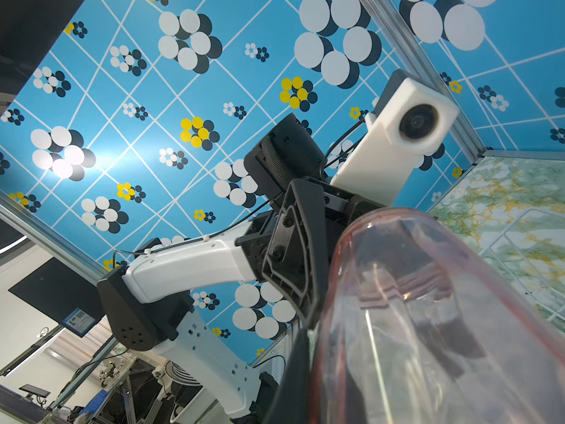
### How far is point (249, 299) from where the picture was taken (m)? Use a full sentence.
Seen from the camera, point (249, 299) lies at a depth of 0.784 m.

### Work out how far point (124, 290) is from the camera's viewpoint. Measure in m. Use a full sentence.
Relative to the camera, point (124, 290) sits at a depth of 0.332 m.

### ok so point (45, 228) and point (427, 64), which one is further away from the camera in this shot
Use a full sentence.
Between point (45, 228) and point (427, 64), the one lying at greater depth is point (45, 228).

### From the camera's point of view, is point (410, 36) more than 1.1 m away? (yes/no)
no

### Estimate the distance between the camera and point (103, 242). Measure in m. Use a full sentence.
In this image, the depth of point (103, 242) is roughly 0.756 m.

